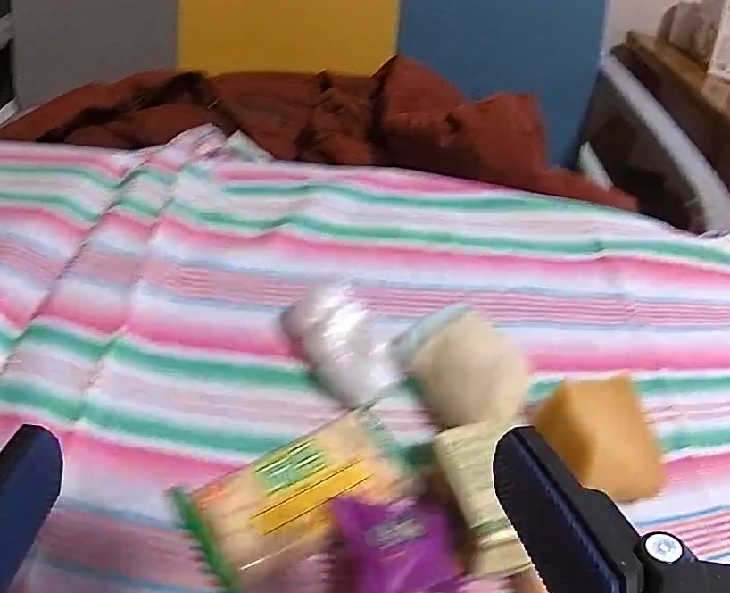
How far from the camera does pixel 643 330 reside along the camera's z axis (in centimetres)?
36.9

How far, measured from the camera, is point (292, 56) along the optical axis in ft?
2.801

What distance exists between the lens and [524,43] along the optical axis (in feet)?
2.745

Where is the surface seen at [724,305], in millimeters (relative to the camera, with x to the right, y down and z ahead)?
(315, 12, 404)

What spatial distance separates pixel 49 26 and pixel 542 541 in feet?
3.641

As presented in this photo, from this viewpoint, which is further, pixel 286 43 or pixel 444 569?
pixel 286 43

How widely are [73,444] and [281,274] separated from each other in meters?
0.173

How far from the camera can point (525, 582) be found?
224mm

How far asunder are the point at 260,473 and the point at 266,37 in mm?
797

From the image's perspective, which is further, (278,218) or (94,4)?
(94,4)

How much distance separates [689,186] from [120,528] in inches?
27.09

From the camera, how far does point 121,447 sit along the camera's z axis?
24.7cm

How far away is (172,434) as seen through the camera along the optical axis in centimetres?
26.0

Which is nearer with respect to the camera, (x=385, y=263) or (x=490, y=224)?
(x=385, y=263)

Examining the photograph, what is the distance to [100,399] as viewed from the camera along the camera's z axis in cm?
26.1

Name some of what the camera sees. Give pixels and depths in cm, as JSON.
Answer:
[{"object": "crowded green-and-yellow cracker packet", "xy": [297, 495], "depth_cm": 23.1}, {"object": "desk", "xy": [190, 289], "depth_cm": 33.3}]

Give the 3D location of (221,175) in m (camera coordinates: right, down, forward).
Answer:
(-0.115, -0.099, 0.430)

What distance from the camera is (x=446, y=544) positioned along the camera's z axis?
0.215m
